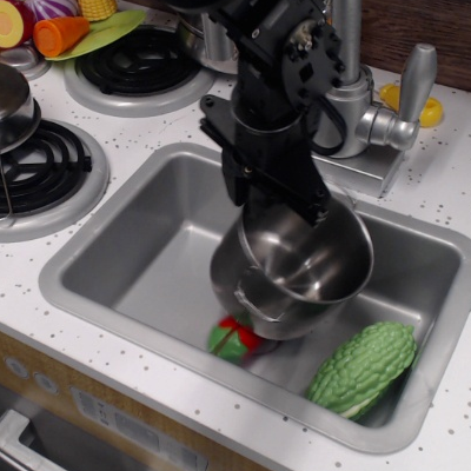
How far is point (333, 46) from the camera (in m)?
0.354
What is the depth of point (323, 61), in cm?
34.0
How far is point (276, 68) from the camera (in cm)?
34.7
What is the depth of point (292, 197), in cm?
42.6
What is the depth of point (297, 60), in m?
0.322
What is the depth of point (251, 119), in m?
0.376
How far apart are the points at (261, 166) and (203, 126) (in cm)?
6.3
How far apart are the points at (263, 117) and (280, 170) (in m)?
0.050
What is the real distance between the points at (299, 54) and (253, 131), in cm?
6.4
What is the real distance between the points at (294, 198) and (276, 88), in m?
0.095
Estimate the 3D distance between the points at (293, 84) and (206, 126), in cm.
12.2
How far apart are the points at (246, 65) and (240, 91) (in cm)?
2.4
